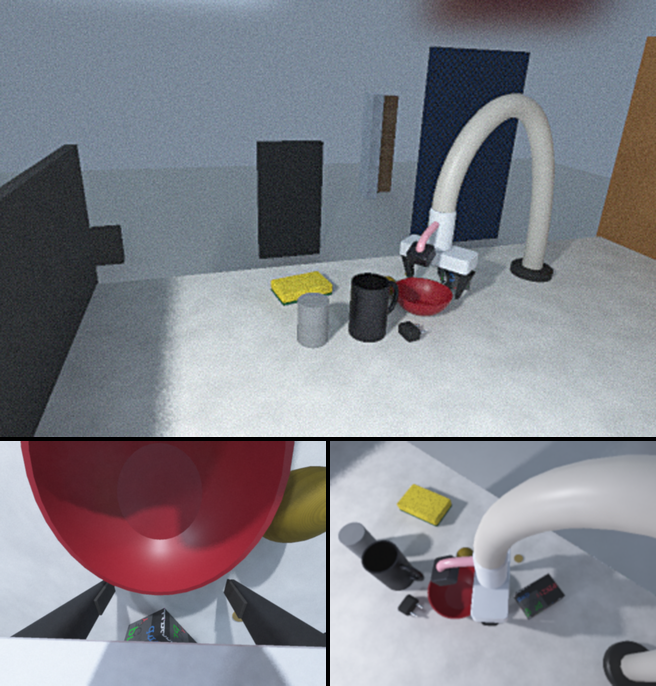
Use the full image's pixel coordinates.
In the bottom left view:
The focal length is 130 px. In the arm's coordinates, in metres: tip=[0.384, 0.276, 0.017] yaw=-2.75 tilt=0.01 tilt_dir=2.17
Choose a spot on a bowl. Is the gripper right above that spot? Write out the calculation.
Bowl: pixel (158, 506)
Going straight down, the gripper lands at: (168, 576)
Offset right in the image ≈ -0.008 m
Offset up in the image ≈ 0.063 m
Image right, in the arm's axes = (cos(yaw), sin(yaw)) = (cos(-2.75), sin(-2.75)) = (-0.924, -0.382)
Image up, in the arm's axes = (-sin(yaw), cos(yaw)) = (0.382, -0.924)
Move = offset right * image right + offset up * image up = -0.008 * (-0.924, -0.382) + 0.063 * (0.382, -0.924) = (0.031, -0.055) m
Goal = tip + move = (0.384, 0.276) + (0.031, -0.055) = (0.415, 0.221) m
Length of the move = sqrt(0.031^2 + (-0.055)^2) = 0.063 m
Lined up (within 0.02 m)? 0.063 >= 0.02, so no
